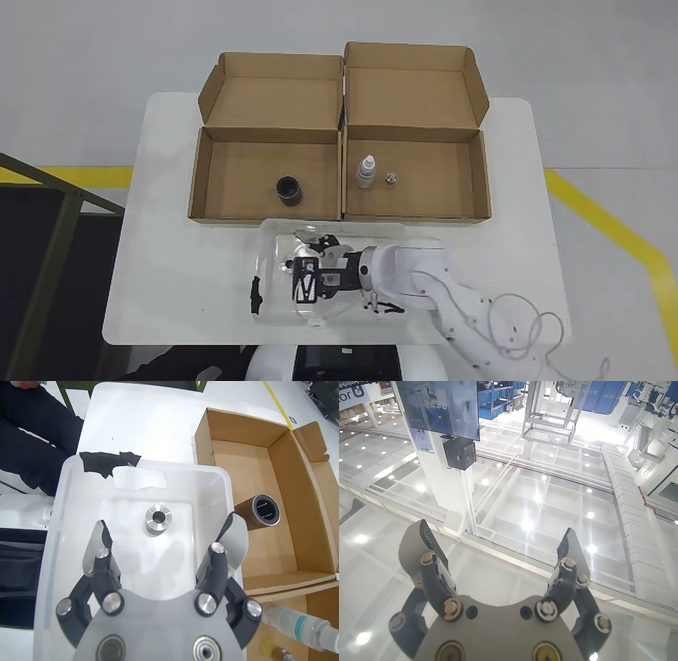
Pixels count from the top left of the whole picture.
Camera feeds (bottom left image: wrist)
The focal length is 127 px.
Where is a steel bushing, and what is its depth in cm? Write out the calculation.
Position in the image: (159, 526)
Edges: (147, 510), (167, 527)
Span in the image = √((167 - 147)² + (527 - 510)²) = 26 px
True span ≈ 3.8 cm
Depth = focal length · true span / span in the image = 127 · 3.8 / 26 = 18.6 cm
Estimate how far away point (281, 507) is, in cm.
27.1
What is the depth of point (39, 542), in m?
0.484
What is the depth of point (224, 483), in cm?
15.6
